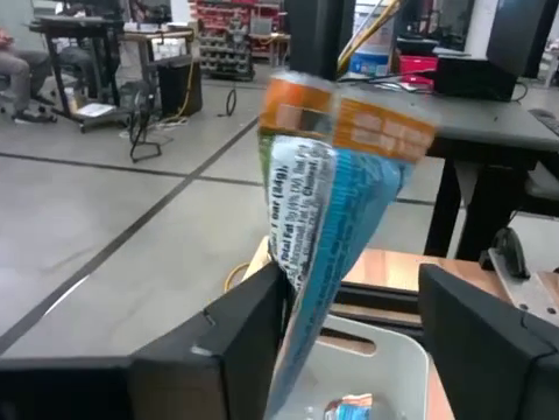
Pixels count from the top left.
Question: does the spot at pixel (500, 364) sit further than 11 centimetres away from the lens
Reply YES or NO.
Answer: NO.

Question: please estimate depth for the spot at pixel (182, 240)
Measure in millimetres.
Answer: Close to 2114 millimetres.

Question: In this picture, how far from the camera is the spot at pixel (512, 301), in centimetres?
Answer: Around 40.7 centimetres.

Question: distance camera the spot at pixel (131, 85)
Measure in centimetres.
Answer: About 376.6 centimetres from the camera.

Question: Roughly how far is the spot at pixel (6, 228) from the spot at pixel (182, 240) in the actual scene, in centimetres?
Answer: About 99.9 centimetres, straight-line.

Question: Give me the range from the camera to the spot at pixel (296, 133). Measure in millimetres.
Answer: The camera is 92 millimetres from the spot at pixel (296, 133).

